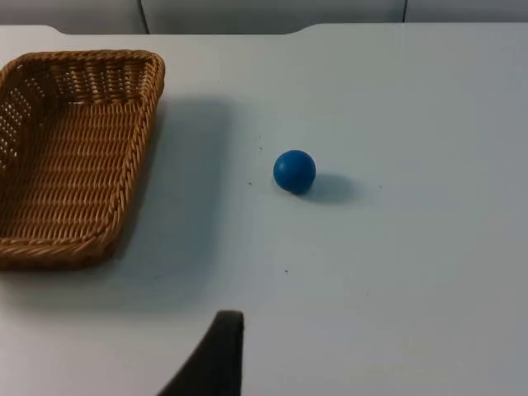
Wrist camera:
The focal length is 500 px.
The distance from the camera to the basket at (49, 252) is 44.7cm.
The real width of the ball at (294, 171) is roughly 4.4cm.
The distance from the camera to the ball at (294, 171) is 50.5cm.
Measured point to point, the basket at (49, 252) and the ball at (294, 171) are 24.0cm apart.
